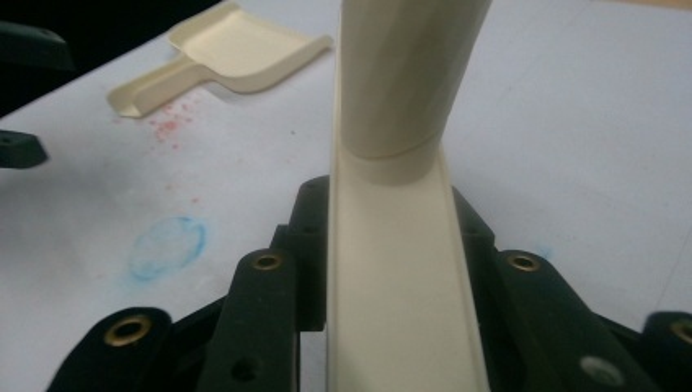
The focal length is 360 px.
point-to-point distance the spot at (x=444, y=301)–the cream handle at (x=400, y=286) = 9 mm
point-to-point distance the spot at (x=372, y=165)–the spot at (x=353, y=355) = 44 mm
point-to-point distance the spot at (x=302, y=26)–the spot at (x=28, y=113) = 293 mm
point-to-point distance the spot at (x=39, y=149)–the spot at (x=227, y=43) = 241 mm
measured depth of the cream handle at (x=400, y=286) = 73 mm
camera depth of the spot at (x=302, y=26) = 377 mm
